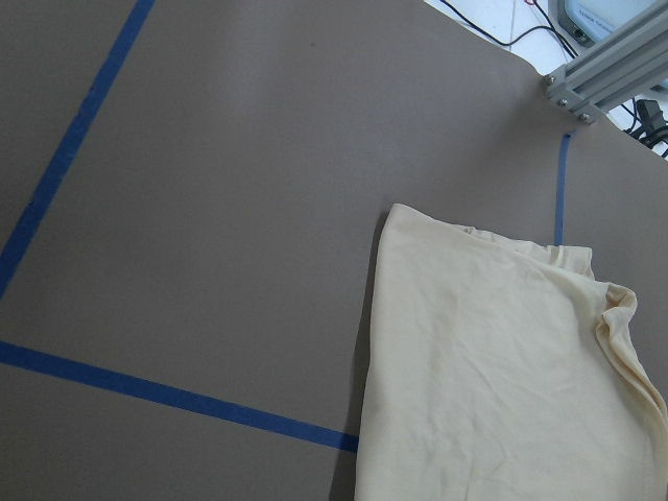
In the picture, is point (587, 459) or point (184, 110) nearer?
point (184, 110)

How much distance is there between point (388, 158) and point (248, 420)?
22.3 centimetres

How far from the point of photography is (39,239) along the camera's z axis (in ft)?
0.864

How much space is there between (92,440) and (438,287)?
25.1cm

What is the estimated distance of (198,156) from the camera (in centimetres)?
31.8

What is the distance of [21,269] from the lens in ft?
0.839

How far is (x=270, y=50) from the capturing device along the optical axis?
36.7cm

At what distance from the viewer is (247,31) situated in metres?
0.362

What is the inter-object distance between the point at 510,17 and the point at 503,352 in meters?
0.539

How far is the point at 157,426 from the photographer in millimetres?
265

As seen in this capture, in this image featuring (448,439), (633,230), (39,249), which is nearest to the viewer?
(39,249)

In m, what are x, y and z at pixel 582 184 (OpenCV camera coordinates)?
(0.253, -0.070, 0.493)

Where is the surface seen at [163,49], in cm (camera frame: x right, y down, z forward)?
(-11.6, -13.8, 32.7)

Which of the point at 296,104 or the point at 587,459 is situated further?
the point at 587,459

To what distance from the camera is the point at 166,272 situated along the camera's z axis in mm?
289

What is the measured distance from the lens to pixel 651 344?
47.5cm

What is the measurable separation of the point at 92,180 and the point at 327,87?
7.41 inches

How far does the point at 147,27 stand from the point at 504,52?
348 millimetres

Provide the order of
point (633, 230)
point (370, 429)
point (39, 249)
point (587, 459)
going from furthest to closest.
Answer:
point (633, 230)
point (587, 459)
point (370, 429)
point (39, 249)

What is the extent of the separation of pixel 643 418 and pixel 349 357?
305mm

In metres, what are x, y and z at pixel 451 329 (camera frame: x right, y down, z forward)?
(0.089, 0.058, 0.370)

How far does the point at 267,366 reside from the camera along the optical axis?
0.300 metres

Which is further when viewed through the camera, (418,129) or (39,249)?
(418,129)
